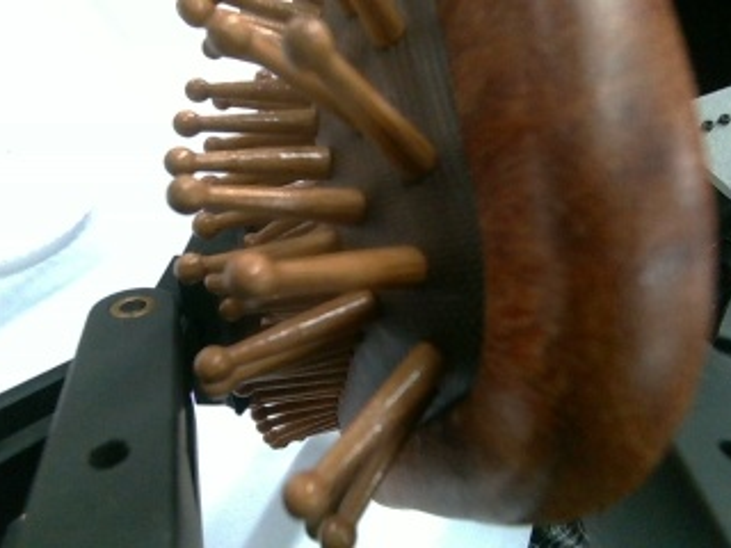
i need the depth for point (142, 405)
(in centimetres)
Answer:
6.1
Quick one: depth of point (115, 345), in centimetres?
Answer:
7.0
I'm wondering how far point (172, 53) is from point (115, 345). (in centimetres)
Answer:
38.1
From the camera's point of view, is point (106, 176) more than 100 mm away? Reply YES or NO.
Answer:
YES
